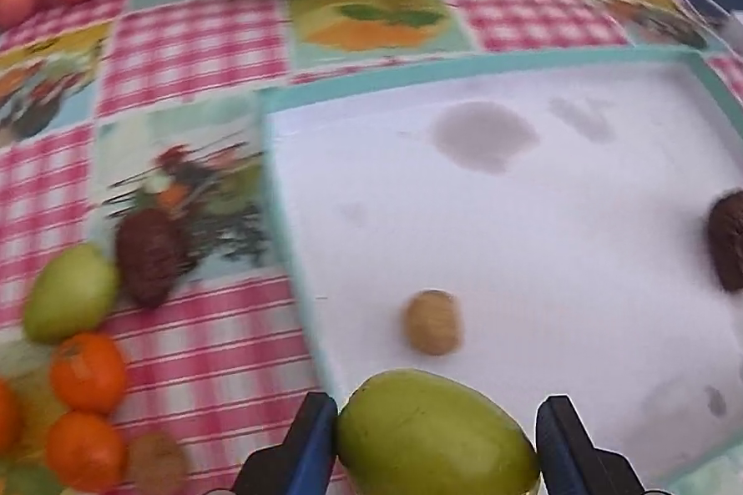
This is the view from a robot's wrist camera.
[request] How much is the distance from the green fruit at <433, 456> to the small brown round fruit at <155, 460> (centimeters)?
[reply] Straight line: 12.2 cm.
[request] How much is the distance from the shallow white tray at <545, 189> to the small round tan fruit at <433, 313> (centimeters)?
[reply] Straight line: 10.4 cm.
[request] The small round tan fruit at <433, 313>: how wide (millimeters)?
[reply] Just about 22 mm.
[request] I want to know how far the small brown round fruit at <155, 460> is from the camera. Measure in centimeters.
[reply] It's about 16.1 cm away.
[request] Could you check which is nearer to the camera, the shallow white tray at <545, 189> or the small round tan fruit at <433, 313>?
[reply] The small round tan fruit, it seems.
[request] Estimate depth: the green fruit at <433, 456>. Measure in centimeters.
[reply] The depth is 10.2 cm.
